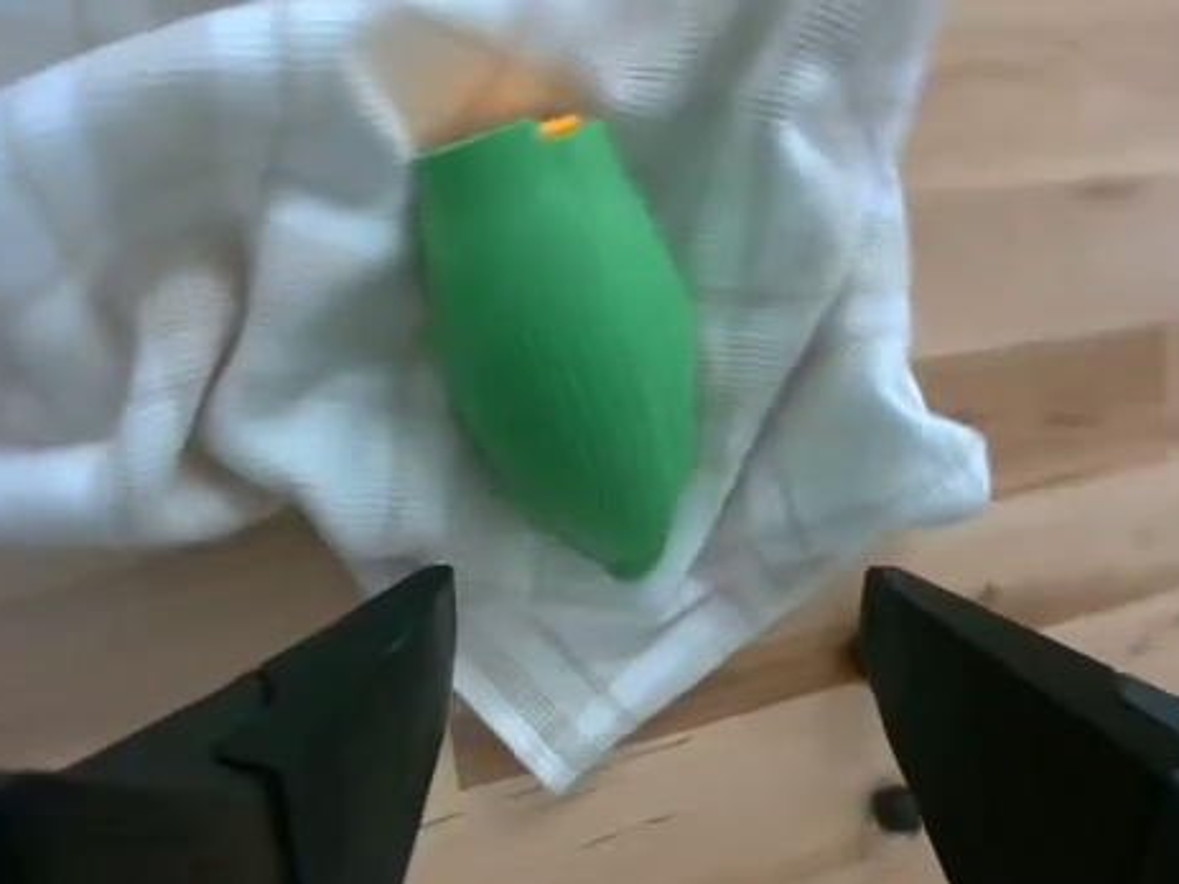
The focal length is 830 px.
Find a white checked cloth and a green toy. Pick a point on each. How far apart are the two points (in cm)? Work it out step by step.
White checked cloth: at (151, 378), depth ≈ 13.8 cm
Green toy: at (564, 319), depth ≈ 14.5 cm
Difference in the image plane ≈ 7.0 cm
Depth difference = 14.5 - 13.8 = 0.7 cm
Straight-line distance = sqrt(difference in the image plane^2 + depth difference^2) = sqrt(7.0^2 + 0.7^2) = 7.0 cm
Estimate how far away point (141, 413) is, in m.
0.138
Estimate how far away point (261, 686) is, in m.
0.071
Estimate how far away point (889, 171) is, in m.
0.176
